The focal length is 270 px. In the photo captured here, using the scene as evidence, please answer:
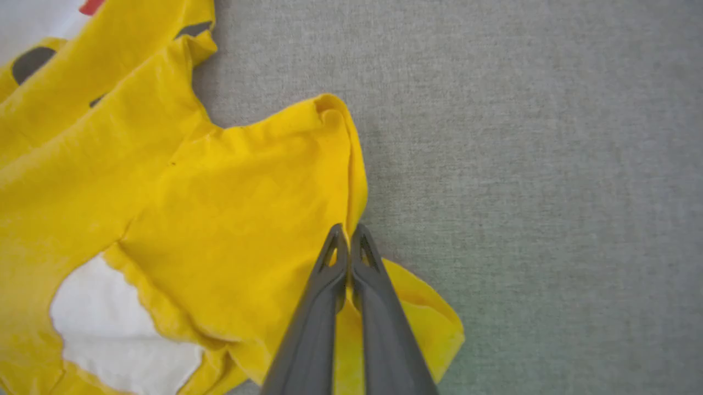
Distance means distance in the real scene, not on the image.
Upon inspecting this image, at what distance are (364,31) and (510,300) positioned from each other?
0.450ft

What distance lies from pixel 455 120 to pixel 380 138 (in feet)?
0.11

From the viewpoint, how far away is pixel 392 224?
4.49 inches

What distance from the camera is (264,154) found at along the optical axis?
0.367 ft

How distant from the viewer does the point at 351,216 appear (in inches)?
4.08

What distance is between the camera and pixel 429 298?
103 mm

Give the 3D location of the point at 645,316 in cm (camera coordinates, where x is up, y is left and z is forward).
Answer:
(-4.9, -12.0, 10.3)

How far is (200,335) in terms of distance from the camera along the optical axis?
10.4cm

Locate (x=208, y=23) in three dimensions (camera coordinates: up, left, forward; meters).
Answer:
(0.084, 0.069, 0.128)

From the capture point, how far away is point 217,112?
0.13 m

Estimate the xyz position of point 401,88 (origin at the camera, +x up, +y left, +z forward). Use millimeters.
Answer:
(50, -23, 123)

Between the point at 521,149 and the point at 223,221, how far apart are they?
0.13 m

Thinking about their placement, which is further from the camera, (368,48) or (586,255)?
(368,48)

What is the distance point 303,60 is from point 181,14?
6.2 cm

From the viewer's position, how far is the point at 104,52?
12.5cm

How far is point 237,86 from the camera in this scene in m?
0.13

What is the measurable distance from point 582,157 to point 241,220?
0.15 meters

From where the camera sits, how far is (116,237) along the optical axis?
115mm

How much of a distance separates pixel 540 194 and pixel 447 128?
0.05m
